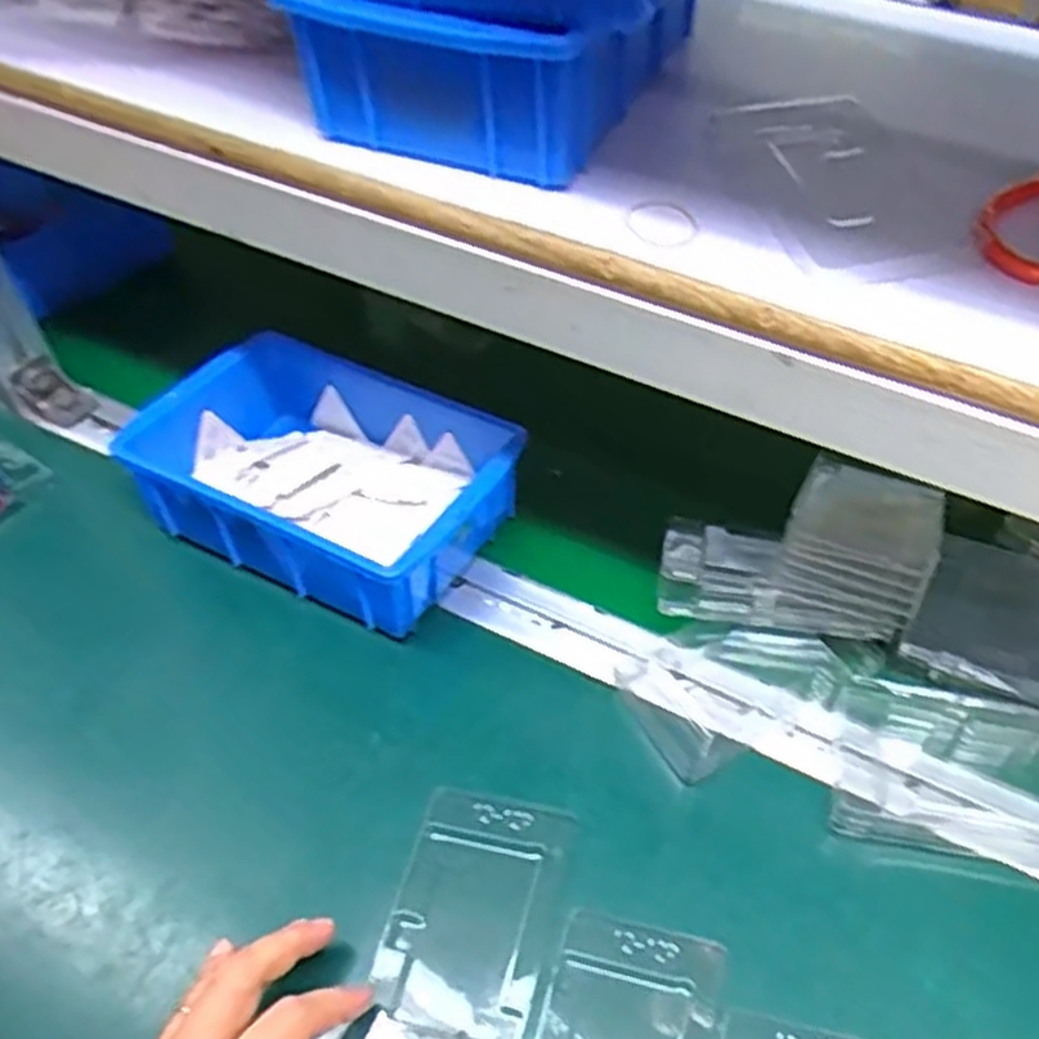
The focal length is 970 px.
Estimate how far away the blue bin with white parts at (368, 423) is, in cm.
57.5
